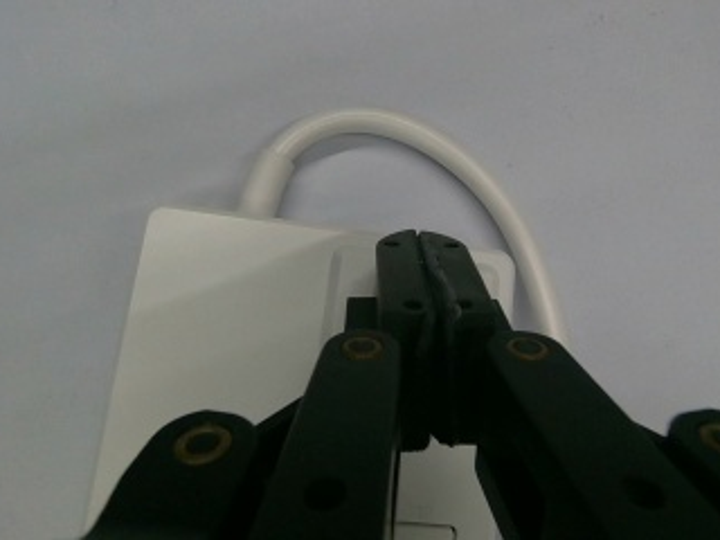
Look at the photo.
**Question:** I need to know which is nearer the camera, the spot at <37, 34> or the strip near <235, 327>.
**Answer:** the strip near <235, 327>

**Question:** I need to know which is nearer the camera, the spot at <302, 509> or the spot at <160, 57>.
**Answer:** the spot at <302, 509>

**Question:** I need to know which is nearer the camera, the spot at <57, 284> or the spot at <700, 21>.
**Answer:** the spot at <57, 284>

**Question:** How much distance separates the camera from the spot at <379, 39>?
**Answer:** 150 mm

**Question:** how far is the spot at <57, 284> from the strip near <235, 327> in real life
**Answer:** 59 mm

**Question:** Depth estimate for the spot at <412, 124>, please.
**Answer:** 138 mm

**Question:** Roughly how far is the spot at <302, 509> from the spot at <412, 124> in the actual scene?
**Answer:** 113 mm

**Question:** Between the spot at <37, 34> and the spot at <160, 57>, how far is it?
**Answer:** 35 mm

